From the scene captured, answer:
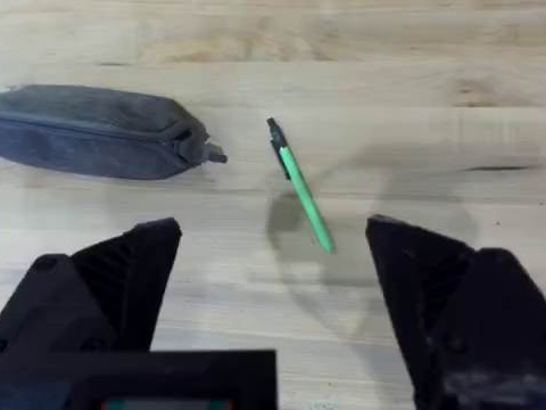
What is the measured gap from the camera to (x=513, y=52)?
39.0 cm

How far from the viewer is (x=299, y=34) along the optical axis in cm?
41.5

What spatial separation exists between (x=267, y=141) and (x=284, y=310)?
17.4cm

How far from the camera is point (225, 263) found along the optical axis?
1.435 ft

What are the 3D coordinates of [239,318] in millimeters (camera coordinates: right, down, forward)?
(-35, 119, 439)

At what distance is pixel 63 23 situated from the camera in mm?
447

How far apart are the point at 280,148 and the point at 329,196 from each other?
0.069 meters

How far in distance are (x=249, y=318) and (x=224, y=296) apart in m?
0.035

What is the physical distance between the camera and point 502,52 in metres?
0.391

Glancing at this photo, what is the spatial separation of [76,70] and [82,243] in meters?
0.189

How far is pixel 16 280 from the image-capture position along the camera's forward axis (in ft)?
1.543

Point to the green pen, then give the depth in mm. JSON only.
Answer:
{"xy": [300, 196], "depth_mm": 416}

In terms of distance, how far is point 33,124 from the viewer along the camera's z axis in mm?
366

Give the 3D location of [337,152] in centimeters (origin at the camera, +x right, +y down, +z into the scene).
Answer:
(6.4, -5.3, 41.6)

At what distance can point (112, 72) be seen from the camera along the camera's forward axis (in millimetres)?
443

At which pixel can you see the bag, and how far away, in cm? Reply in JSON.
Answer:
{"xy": [72, 130], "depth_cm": 36.6}

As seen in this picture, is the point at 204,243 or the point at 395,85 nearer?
the point at 395,85
